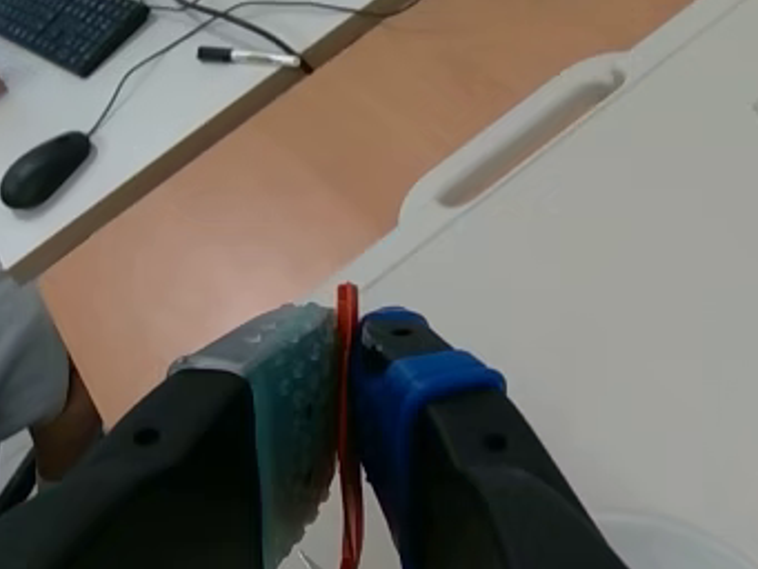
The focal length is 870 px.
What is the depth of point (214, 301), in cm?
73.2
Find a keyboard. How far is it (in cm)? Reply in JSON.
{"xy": [65, 18], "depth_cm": 106.3}
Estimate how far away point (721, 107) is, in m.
0.370
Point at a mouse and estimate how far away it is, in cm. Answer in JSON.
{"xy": [34, 178], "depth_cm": 86.9}
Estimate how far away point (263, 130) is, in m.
0.841
